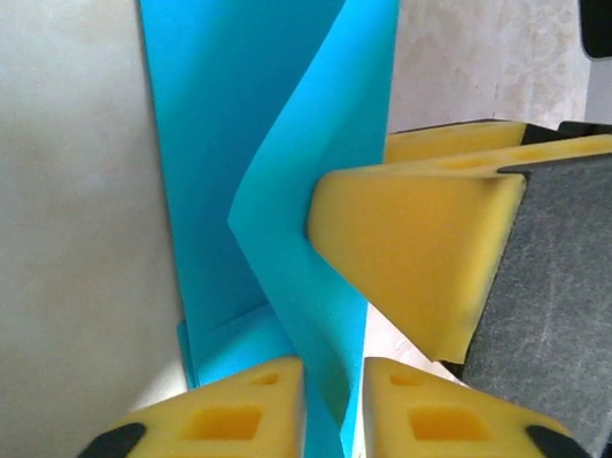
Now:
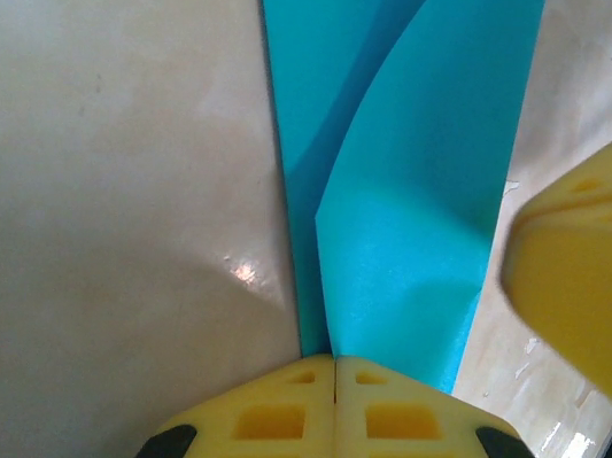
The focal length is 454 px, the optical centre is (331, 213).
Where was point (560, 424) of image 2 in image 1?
hidden
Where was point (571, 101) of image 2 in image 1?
[443, 112]
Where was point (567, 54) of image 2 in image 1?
[440, 72]
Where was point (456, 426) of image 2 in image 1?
on the gripper
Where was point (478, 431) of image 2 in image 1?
on the gripper
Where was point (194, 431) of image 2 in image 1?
on the gripper
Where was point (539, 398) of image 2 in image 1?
hidden
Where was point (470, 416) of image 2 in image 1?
on the gripper
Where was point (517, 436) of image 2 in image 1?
on the gripper
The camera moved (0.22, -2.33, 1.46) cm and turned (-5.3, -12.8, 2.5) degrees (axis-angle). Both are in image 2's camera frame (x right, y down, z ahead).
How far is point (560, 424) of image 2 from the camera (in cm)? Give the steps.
Same point in image 1: hidden, so can't triangulate
Depth ≈ 21.2 cm
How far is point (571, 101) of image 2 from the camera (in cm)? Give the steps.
Same point in image 1: (443, 112)
Lens distortion: small
Without the rotation = (443, 112) rotated by (5.3, 12.8, -2.5) degrees = (558, 48)
Shift in y = 48 - 101 = -53 px
Pixels from centre = 48 - 213 = -165 px
Depth = (focal length · move down - pixels from centre · move ahead) / shift = (454 · (-2.33) - (-165) · 1.46) / (-53) = (-1057.82 - (-240.9)) / (-53) = -816.92 / (-53) = 15.4 cm
